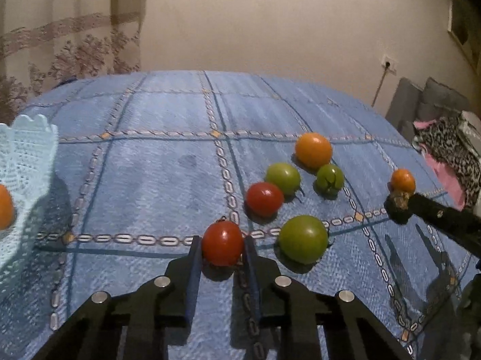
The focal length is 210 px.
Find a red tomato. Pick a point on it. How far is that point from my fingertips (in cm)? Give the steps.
Where the fingertips would meet: pixel (220, 245), depth ≈ 13.1 cm
Red tomato: pixel (265, 200), depth ≈ 14.8 cm
Forward = object depth - fingertip depth = 14.8 - 13.1 = 1.7 cm
Right of the fingertips ≈ 3.3 cm
Down from the fingertips ≈ -2.8 cm
Total distance = sqrt(forward^2 + right^2 + down^2) = sqrt(1.7^2 + 3.3^2 + (-2.8)^2) = 4.6 cm
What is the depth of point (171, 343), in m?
0.093
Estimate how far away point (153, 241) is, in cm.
13.5
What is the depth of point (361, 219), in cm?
17.0
